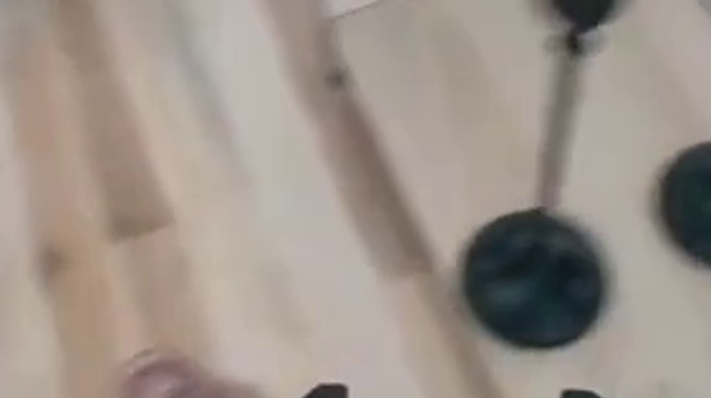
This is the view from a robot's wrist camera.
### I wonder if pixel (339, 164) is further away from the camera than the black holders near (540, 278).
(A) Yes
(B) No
(A)

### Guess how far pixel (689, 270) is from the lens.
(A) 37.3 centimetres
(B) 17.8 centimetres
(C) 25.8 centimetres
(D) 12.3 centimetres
(A)

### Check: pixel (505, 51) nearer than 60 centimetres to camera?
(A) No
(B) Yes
(B)

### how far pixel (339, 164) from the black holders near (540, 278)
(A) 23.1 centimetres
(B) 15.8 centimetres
(B)

